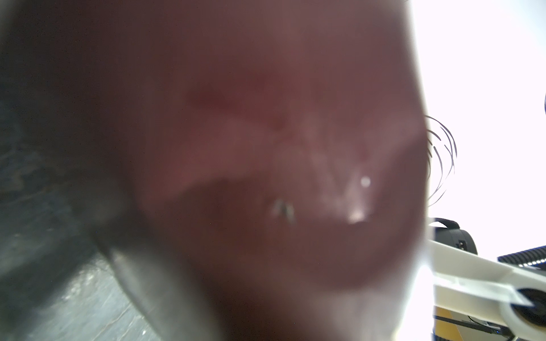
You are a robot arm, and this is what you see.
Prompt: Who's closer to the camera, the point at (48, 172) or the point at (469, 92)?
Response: the point at (48, 172)

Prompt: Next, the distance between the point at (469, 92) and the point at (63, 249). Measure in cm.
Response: 77.0 centimeters

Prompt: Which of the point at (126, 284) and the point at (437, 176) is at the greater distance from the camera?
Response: the point at (437, 176)

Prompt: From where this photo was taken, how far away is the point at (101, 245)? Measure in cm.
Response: 8.4 centimeters

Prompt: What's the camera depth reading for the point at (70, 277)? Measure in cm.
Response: 7.5 centimeters

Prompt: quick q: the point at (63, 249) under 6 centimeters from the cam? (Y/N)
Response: N

